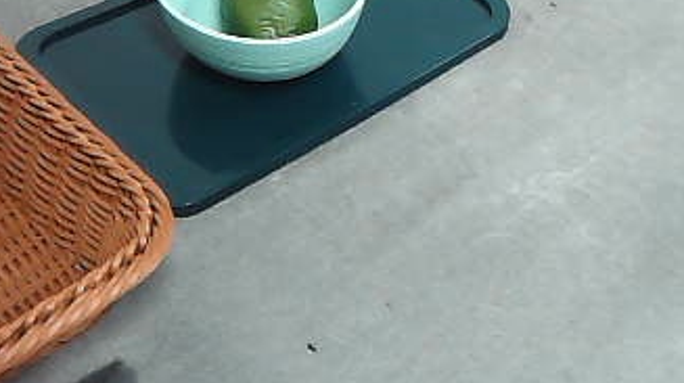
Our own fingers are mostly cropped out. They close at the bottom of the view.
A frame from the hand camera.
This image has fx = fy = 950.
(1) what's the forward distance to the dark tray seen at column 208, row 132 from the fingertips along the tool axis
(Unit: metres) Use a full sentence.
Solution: The along-axis distance from the fingertips to the dark tray works out to 0.392 meters.
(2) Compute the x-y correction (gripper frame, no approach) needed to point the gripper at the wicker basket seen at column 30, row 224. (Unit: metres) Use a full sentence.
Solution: To line the gripper up with the wicker basket seen at column 30, row 224 in its own frame, it should move 0.215 meters left and 0.124 meters down.
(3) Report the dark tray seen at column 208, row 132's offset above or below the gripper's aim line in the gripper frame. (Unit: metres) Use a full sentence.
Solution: For the arm to point straight at the dark tray seen at column 208, row 132, its up/down shift in the gripper frame is 0.103 meters down.
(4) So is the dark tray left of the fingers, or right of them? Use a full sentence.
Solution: Compared with the jaws, the dark tray is off to the left.
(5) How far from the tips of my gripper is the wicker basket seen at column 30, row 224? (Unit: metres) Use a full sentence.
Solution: Measured from the fingertips, the wicker basket is 0.402 meters away.
